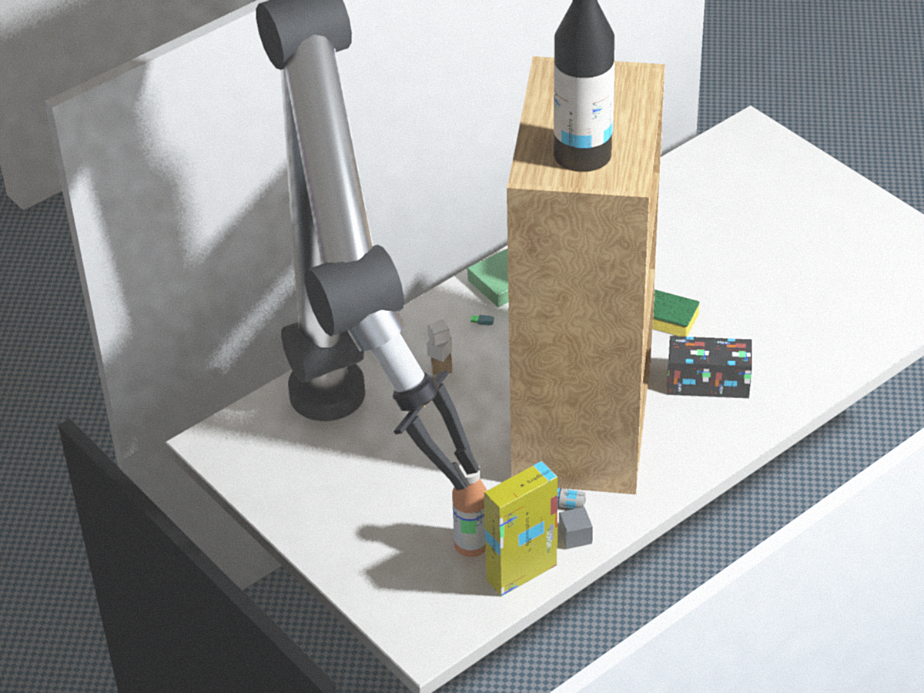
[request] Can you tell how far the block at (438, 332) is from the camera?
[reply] 325 cm.
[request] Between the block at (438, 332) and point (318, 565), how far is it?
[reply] 43 cm.
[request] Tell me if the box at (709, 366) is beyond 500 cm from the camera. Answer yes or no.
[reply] No.
